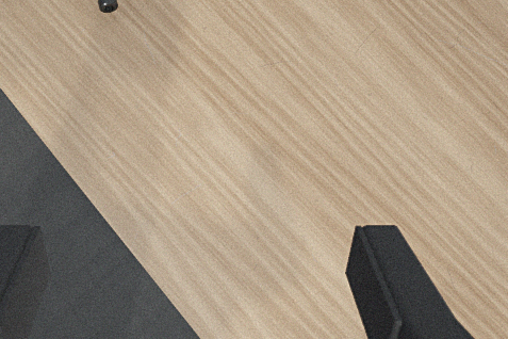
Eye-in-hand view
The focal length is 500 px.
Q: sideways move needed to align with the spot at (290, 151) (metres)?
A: right 0.04 m
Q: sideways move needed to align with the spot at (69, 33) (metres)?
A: left 0.05 m
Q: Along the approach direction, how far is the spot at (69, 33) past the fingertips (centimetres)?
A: 12 cm
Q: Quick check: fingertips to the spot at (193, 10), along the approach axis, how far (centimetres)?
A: 13 cm
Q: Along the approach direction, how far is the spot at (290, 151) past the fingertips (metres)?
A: 0.09 m
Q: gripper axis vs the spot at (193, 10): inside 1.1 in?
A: yes
